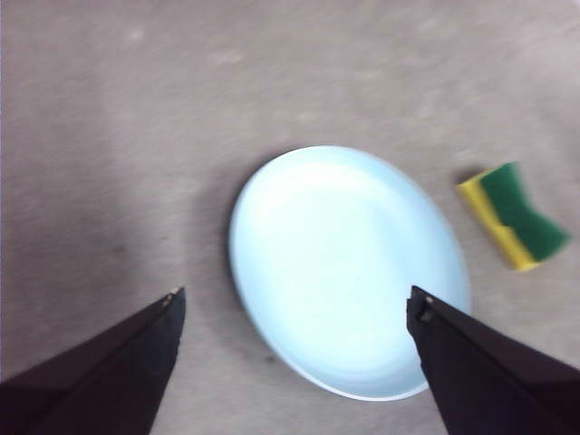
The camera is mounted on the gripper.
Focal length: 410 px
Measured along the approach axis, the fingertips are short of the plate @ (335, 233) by 20.4 centimeters.
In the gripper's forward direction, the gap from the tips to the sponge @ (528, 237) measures 25.6 centimeters.
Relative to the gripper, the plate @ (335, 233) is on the right.
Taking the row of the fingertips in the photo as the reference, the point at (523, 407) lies below it.
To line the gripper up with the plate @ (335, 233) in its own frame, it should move 3.2 centimeters to the right and 6.1 centimeters down.
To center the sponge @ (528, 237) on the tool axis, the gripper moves 22.6 centimeters to the right and 8.7 centimeters down.
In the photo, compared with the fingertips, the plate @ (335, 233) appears higher.
